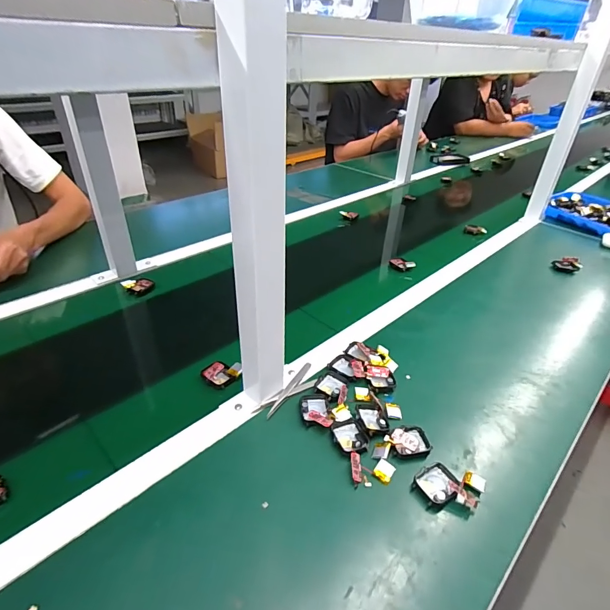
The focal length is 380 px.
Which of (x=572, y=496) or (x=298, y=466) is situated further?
(x=572, y=496)

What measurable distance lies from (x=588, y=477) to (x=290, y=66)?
1.435 m

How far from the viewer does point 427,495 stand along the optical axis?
40.4 centimetres

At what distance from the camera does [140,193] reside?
8.316ft

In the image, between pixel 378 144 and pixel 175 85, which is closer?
pixel 175 85

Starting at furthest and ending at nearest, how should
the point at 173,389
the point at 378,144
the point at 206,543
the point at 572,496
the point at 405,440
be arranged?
1. the point at 378,144
2. the point at 572,496
3. the point at 173,389
4. the point at 405,440
5. the point at 206,543

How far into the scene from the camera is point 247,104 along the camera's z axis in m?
0.300

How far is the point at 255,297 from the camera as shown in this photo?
0.405 meters

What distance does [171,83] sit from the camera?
295 mm

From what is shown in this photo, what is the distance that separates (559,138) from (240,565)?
1.097m

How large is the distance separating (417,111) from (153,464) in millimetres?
1164

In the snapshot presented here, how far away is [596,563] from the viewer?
986 mm

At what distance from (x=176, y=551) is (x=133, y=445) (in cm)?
13.5

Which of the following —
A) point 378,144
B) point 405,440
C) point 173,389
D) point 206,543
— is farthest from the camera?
point 378,144

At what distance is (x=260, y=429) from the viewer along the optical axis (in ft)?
1.519

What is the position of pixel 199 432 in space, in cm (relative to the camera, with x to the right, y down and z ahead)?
(-12.8, 15.4, 46.5)

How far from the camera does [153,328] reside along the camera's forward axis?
848 mm

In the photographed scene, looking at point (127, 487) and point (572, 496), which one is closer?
point (127, 487)

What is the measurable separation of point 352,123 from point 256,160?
4.829 ft

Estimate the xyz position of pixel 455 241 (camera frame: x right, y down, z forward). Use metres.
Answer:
(0.371, -0.157, 0.949)

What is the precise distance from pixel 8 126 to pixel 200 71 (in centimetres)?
77.3

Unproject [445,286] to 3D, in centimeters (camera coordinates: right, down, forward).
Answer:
(27.8, -3.7, 76.2)

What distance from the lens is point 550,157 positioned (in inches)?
37.89
